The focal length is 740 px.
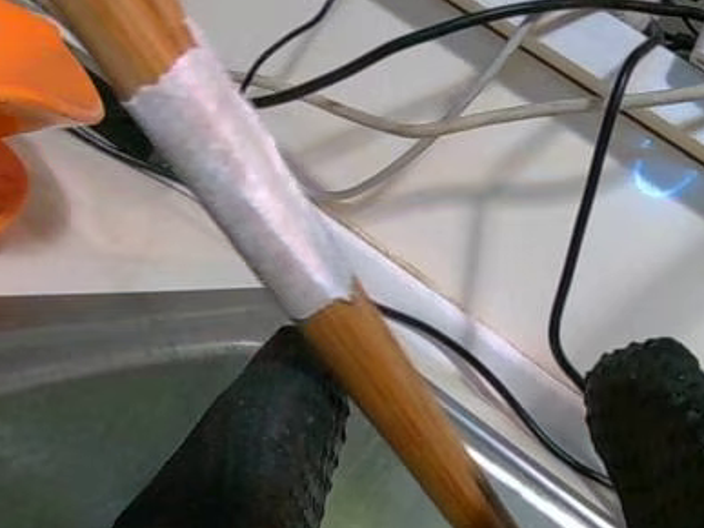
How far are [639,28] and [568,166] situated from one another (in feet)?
0.30

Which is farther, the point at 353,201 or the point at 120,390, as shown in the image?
the point at 353,201

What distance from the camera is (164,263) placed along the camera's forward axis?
14.32 inches

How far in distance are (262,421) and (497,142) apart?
427 mm

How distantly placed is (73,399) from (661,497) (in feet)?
0.69

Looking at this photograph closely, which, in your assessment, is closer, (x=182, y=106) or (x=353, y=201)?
(x=182, y=106)

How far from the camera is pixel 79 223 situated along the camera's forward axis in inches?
13.66

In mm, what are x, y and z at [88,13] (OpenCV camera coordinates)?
(-24, -23, 72)

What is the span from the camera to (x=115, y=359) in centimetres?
25.7

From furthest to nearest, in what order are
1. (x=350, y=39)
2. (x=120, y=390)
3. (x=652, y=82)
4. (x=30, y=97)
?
(x=350, y=39) → (x=652, y=82) → (x=120, y=390) → (x=30, y=97)

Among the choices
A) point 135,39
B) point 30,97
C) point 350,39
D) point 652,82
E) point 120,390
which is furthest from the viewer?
point 350,39

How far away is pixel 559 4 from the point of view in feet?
1.37

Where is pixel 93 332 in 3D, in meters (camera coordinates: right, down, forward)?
(-0.089, 0.024, 0.261)

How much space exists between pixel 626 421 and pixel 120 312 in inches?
9.25

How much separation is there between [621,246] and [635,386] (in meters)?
0.39

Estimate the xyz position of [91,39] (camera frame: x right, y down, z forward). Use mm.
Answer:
(-25, -21, 73)

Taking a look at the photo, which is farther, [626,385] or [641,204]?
[641,204]

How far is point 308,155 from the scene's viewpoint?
1.727ft

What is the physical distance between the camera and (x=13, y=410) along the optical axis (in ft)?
0.71

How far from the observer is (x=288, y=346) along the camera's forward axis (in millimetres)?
95

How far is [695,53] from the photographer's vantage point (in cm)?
39.9

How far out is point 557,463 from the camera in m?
0.43

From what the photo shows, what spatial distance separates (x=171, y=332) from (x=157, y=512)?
239 mm
